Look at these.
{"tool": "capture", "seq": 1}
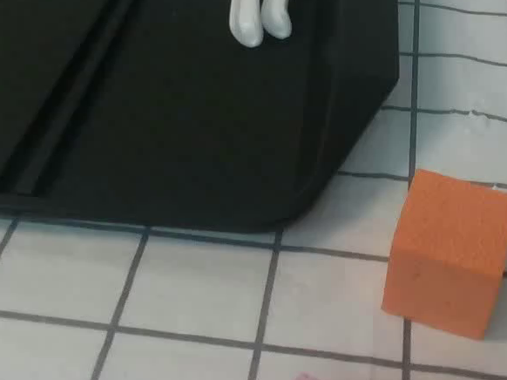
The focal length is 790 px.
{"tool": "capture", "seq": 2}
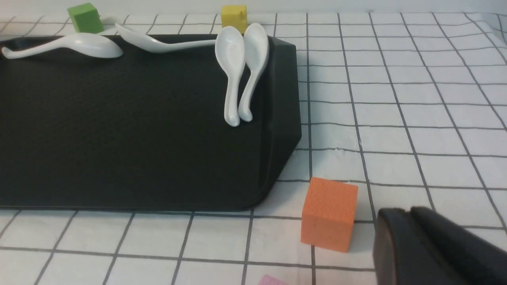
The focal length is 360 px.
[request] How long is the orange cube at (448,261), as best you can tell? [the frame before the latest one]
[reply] About 0.048 meters.
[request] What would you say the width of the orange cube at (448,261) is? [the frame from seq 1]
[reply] About 0.034 meters.
